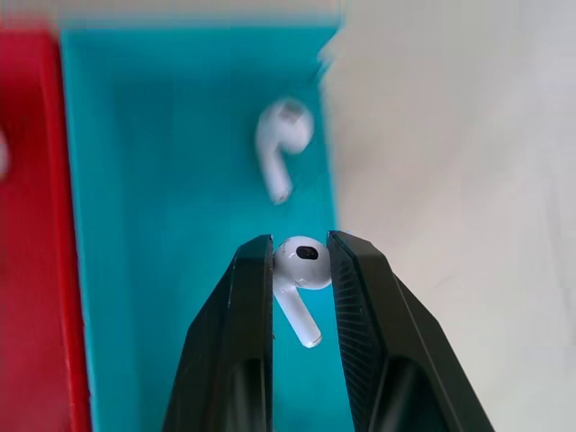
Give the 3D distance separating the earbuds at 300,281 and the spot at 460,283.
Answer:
11.4 centimetres.
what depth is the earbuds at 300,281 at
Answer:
9.6 centimetres.
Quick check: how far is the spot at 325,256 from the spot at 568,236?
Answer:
16.2 centimetres.
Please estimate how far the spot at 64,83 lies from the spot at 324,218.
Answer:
11.3 centimetres.
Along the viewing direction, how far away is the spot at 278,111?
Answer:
15.2 centimetres.
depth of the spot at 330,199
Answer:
16.3 centimetres.
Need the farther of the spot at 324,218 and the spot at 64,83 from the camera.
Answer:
The spot at 324,218.
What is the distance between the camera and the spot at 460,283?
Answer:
17.2 centimetres.
